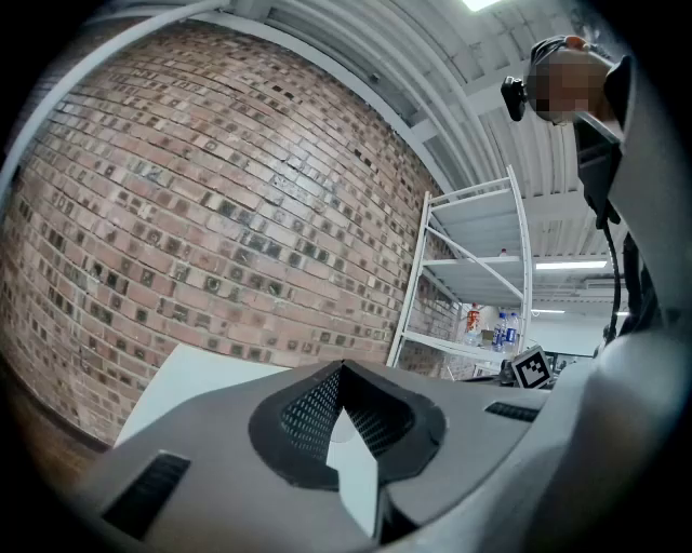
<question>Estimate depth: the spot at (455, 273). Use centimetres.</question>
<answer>90.1</answer>
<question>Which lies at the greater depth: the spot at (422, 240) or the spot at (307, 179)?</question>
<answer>spot at (422, 240)</answer>
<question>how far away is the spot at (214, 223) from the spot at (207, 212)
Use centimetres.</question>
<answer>4.7</answer>
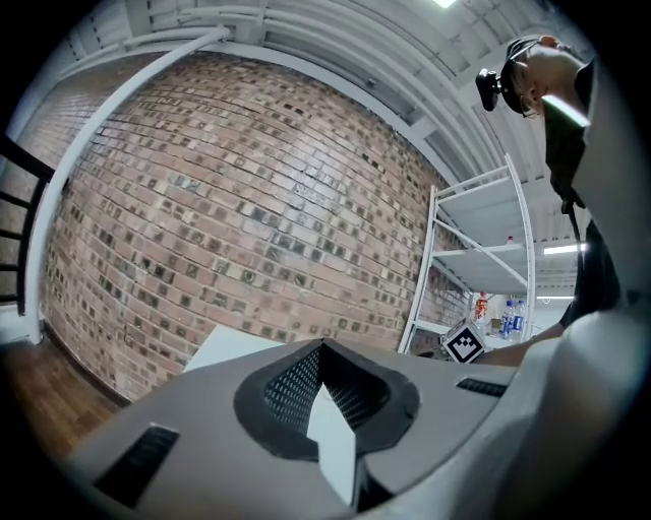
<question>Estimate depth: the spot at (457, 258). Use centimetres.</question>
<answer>75.9</answer>
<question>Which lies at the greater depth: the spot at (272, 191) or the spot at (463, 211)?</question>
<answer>spot at (463, 211)</answer>
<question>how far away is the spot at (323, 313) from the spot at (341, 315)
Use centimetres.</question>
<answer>8.9</answer>
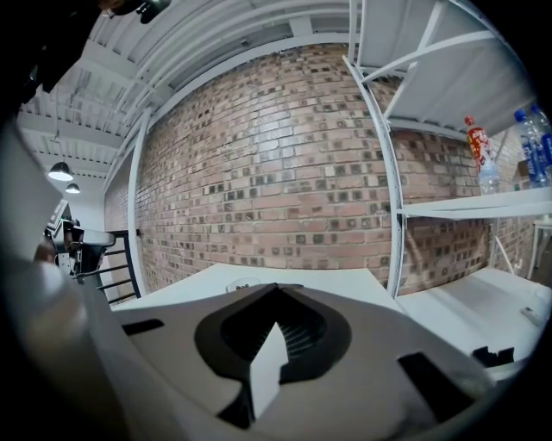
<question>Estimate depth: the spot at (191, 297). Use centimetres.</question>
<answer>37.1</answer>
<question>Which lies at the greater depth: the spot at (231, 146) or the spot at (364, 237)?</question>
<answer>spot at (231, 146)</answer>
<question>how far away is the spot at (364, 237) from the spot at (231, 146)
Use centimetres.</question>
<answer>87.8</answer>
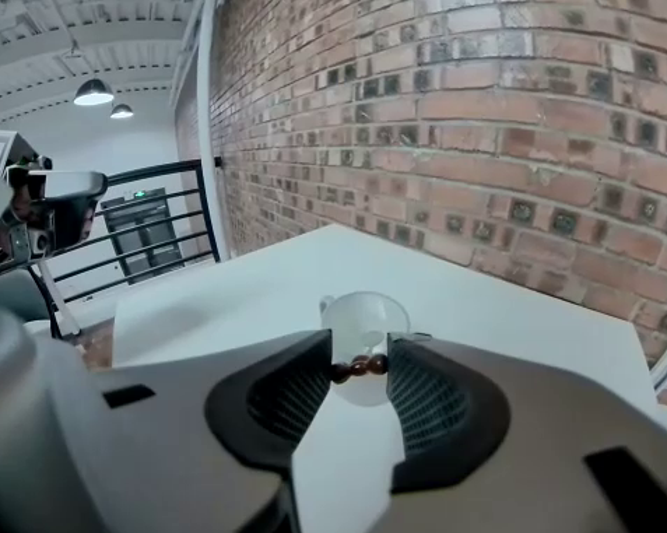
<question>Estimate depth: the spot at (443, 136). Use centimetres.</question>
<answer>34.0</answer>
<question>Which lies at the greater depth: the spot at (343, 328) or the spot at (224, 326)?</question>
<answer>spot at (224, 326)</answer>
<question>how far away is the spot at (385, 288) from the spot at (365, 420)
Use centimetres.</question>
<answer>23.1</answer>
